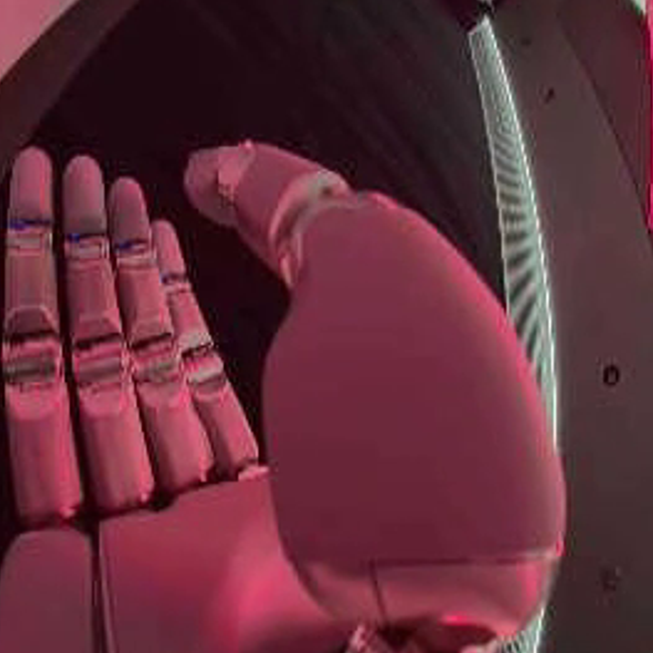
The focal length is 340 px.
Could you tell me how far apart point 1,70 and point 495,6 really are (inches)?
The distance is about 128.9 inches.
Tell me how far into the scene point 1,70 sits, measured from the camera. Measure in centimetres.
10.6 centimetres.
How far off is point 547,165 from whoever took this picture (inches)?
Its depth is about 64.6 inches.
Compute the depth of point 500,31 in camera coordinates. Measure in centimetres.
207.7 centimetres.
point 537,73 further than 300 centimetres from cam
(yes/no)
No.
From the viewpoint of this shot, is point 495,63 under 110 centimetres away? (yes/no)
No.
